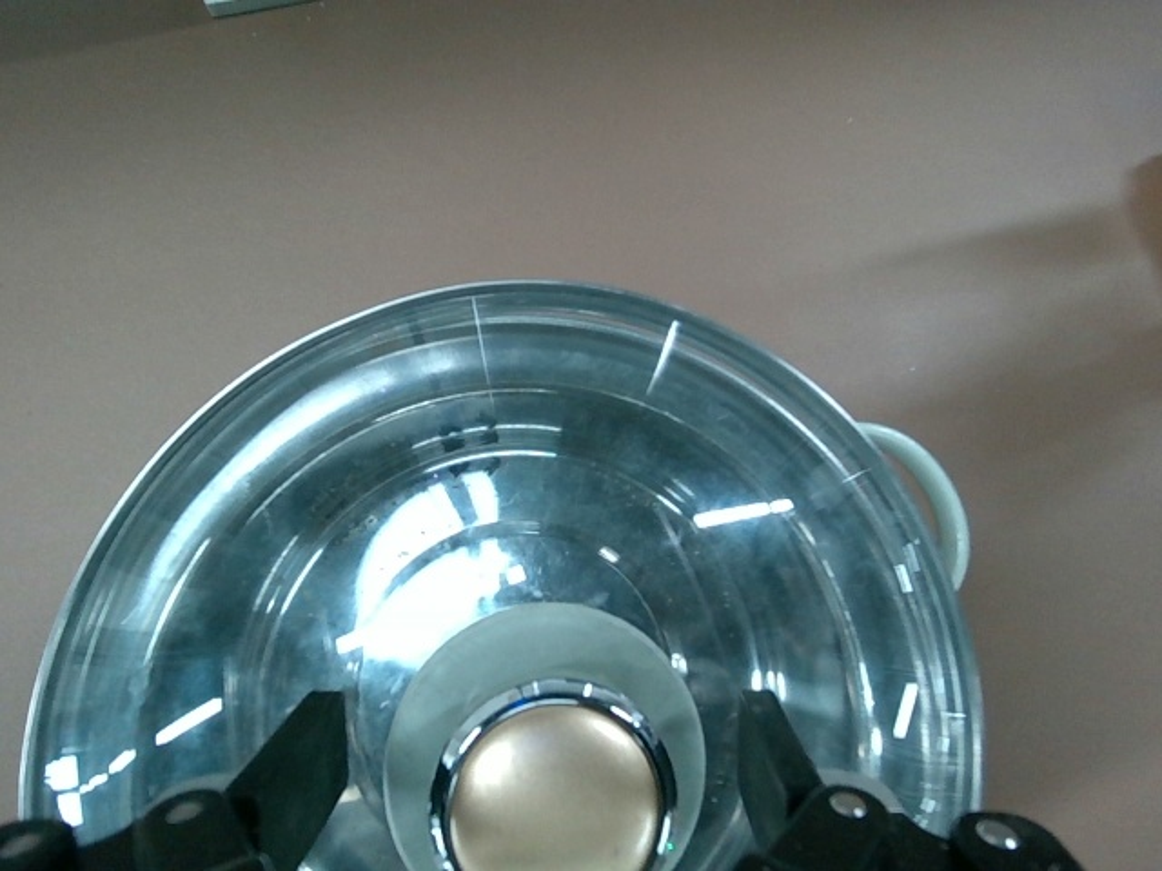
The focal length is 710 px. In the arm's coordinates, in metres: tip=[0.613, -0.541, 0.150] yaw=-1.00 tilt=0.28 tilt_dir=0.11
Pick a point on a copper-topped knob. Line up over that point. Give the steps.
Copper-topped knob: at (549, 795)
Spot straight below the gripper: (542, 709)
Error right in the image ≈ 0.000 m
Error up in the image ≈ -0.012 m
Image right, in the arm's axes = (cos(yaw), sin(yaw)) = (cos(-1.00), sin(-1.00)) = (0.540, -0.841)
Image up, in the arm's axes = (-sin(yaw), cos(yaw)) = (0.841, 0.540)
Move = error right × image right + error up × image up = 0.000 × (0.540, -0.841) + (-0.012) × (0.841, 0.540) = (-0.010, -0.006) m
Target = tip + move = (0.613, -0.541) + (-0.010, -0.006) = (0.603, -0.547) m
Distance to move = √((-0.010)² + (-0.006)²) = 0.012 m
Lined up to begin with (within 0.02 m)? 0.012 < 0.02, so yes
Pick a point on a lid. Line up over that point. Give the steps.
Lid: at (545, 472)
Spot straight below the gripper: (542, 709)
Error right in the image ≈ 0.003 m
Error up in the image ≈ 0.059 m
Image right, in the arm's axes = (cos(yaw), sin(yaw)) = (cos(-1.00), sin(-1.00)) = (0.540, -0.841)
Image up, in the arm's axes = (-sin(yaw), cos(yaw)) = (0.841, 0.540)
Move = error right × image right + error up × image up = 0.003 × (0.540, -0.841) + 0.059 × (0.841, 0.540) = (0.051, 0.029) m
Target = tip + move = (0.613, -0.541) + (0.051, 0.029) = (0.664, -0.512) m
Distance to move = √(0.051² + 0.029²) = 0.059 m
Lined up to begin with (within 0.02 m)? 0.059 ≥ 0.02, so no
